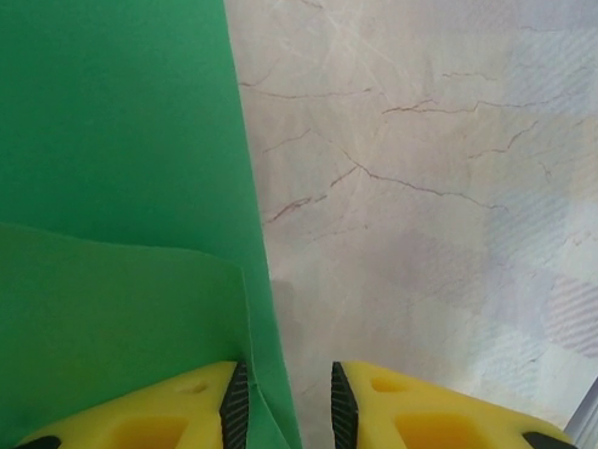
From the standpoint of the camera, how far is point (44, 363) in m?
0.072

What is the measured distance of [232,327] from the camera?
0.097m

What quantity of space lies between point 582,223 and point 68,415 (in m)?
0.293

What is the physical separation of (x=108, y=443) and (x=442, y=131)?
4.49 inches

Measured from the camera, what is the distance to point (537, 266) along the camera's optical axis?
237mm

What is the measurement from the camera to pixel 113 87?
0.069 metres

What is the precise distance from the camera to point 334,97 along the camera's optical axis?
0.330 feet

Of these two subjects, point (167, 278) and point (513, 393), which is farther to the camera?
point (513, 393)

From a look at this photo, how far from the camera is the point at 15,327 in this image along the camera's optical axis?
6.8 cm

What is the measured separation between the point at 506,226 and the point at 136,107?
0.162 m

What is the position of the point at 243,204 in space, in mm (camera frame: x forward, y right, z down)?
(92, -11, -4)

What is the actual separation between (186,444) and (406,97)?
94mm

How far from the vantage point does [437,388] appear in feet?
0.254

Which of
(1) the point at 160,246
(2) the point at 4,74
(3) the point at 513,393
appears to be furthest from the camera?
(3) the point at 513,393

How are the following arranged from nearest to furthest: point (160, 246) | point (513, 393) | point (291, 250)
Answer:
1. point (160, 246)
2. point (291, 250)
3. point (513, 393)

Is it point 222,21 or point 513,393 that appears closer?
point 222,21

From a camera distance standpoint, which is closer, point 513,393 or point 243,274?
point 243,274

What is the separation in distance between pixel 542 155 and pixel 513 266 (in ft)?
0.161

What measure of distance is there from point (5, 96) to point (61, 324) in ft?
0.113

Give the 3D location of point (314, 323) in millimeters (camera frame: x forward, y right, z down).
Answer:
(114, 4, 23)

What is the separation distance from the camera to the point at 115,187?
0.242 ft

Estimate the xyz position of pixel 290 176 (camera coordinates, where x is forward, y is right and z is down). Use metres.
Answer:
(0.096, -0.002, -0.010)

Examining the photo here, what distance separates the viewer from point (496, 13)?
146 mm
